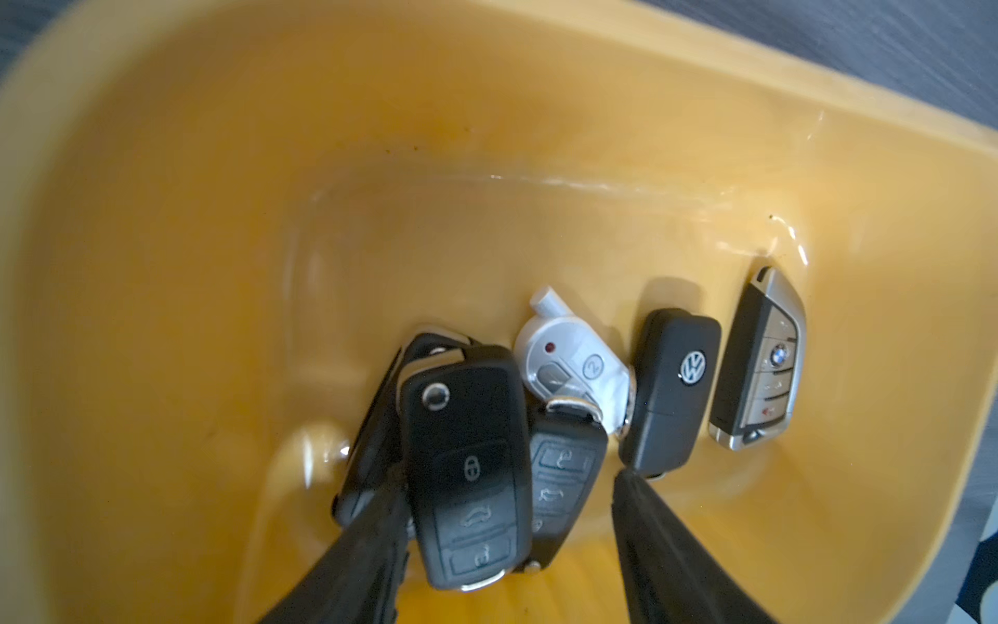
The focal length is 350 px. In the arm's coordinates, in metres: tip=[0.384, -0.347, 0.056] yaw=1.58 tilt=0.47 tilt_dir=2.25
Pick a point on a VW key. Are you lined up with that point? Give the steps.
VW key: pixel (674, 389)
Spot straight below the gripper: (507, 498)
Error right in the picture ~ 0.072 m
Error up in the picture ~ 0.013 m
Picture right, in the arm's axes = (cos(yaw), sin(yaw)) = (cos(1.58), sin(1.58)) = (-0.009, 1.000)
Picture up, in the arm's axes = (-sin(yaw), cos(yaw)) = (-1.000, -0.009)
Move = error right * picture right + error up * picture up = 0.072 * (-0.009, 1.000) + 0.013 * (-1.000, -0.009) = (-0.014, 0.072) m
New position = tip + move = (0.384, -0.347) + (-0.014, 0.072) = (0.370, -0.275) m
Distance to move = sqrt((-0.014)**2 + 0.072**2) = 0.073 m
Lined up (within 0.02 m)? 0.073 >= 0.02, so no
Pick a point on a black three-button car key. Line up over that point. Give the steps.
Black three-button car key: pixel (469, 464)
Spot straight below the gripper: (507, 498)
Error right in the picture ~ -0.010 m
Error up in the picture ~ 0.013 m
Picture right, in the arm's axes = (cos(yaw), sin(yaw)) = (cos(1.58), sin(1.58)) = (-0.009, 1.000)
Picture up, in the arm's axes = (-sin(yaw), cos(yaw)) = (-1.000, -0.009)
Move = error right * picture right + error up * picture up = -0.010 * (-0.009, 1.000) + 0.013 * (-1.000, -0.009) = (-0.013, -0.010) m
New position = tip + move = (0.384, -0.347) + (-0.013, -0.010) = (0.371, -0.357) m
Distance to move = sqrt((-0.013)**2 + (-0.010)**2) = 0.016 m
Lined up before moving (within 0.02 m)? 0.016 < 0.02, so yes
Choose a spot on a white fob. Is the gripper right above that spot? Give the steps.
White fob: pixel (567, 362)
Spot straight below the gripper: (507, 498)
Error right in the picture ~ 0.027 m
Error up in the picture ~ 0.028 m
Picture right, in the arm's axes = (cos(yaw), sin(yaw)) = (cos(1.58), sin(1.58)) = (-0.009, 1.000)
Picture up, in the arm's axes = (-sin(yaw), cos(yaw)) = (-1.000, -0.009)
Move = error right * picture right + error up * picture up = 0.027 * (-0.009, 1.000) + 0.028 * (-1.000, -0.009) = (-0.028, 0.027) m
New position = tip + move = (0.384, -0.347) + (-0.028, 0.027) = (0.356, -0.320) m
Distance to move = sqrt((-0.028)**2 + 0.027**2) = 0.039 m
Lined up (within 0.02 m)? 0.039 >= 0.02, so no
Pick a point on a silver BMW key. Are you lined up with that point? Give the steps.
Silver BMW key: pixel (762, 367)
Spot straight below the gripper: (507, 498)
Error right in the picture ~ 0.123 m
Error up in the picture ~ 0.013 m
Picture right, in the arm's axes = (cos(yaw), sin(yaw)) = (cos(1.58), sin(1.58)) = (-0.009, 1.000)
Picture up, in the arm's axes = (-sin(yaw), cos(yaw)) = (-1.000, -0.009)
Move = error right * picture right + error up * picture up = 0.123 * (-0.009, 1.000) + 0.013 * (-1.000, -0.009) = (-0.014, 0.123) m
New position = tip + move = (0.384, -0.347) + (-0.014, 0.123) = (0.370, -0.224) m
Distance to move = sqrt((-0.014)**2 + 0.123**2) = 0.124 m
Lined up (within 0.02 m)? 0.124 >= 0.02, so no
